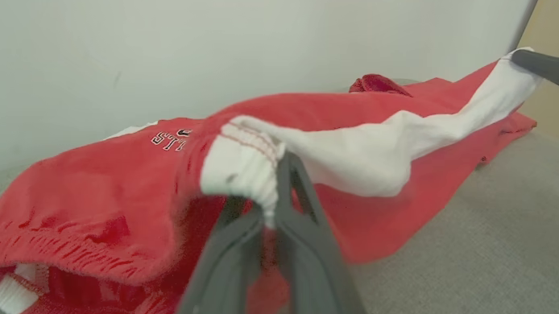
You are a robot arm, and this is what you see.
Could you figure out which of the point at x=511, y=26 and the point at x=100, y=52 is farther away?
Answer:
The point at x=511, y=26.
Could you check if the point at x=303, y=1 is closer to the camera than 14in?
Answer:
No.
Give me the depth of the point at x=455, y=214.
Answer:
~14.3in.
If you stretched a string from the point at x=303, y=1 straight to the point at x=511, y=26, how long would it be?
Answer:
~33.0in.
